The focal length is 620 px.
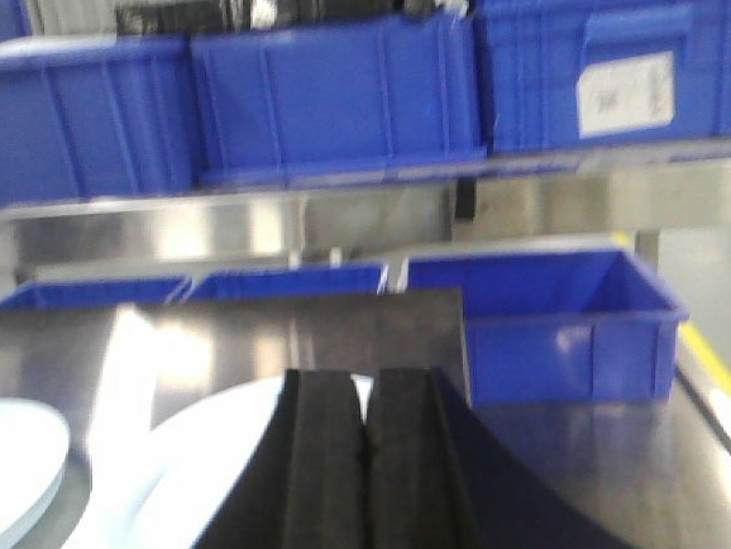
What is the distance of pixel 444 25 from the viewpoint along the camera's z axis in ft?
2.203

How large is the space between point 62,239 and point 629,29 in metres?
0.616

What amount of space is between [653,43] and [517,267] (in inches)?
29.39

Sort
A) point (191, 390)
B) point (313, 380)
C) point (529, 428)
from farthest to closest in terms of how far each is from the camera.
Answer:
point (529, 428)
point (191, 390)
point (313, 380)

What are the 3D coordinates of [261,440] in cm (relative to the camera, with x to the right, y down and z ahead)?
(-1.6, 2.6, 9.9)

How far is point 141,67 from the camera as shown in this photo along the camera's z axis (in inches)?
25.03

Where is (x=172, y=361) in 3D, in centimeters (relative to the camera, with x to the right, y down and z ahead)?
(-15.3, 6.9, 50.1)

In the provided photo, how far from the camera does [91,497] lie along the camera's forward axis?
1.152 feet

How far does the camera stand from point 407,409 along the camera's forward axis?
0.348ft

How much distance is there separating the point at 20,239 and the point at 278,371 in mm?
354

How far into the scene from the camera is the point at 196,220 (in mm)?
574

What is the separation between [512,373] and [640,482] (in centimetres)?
30.1

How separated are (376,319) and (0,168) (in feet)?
1.543

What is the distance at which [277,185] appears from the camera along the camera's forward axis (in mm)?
692

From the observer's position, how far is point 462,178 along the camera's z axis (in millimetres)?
534

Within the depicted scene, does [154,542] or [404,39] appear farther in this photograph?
[404,39]

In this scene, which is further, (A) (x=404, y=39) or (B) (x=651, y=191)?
(A) (x=404, y=39)

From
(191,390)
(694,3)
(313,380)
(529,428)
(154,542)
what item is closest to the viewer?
(313,380)

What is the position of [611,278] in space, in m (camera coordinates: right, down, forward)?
(0.512, 0.008, 1.314)

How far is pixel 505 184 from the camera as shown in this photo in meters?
0.531

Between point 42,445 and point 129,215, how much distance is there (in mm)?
242

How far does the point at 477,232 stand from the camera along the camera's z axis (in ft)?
1.803

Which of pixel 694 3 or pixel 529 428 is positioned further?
pixel 529 428
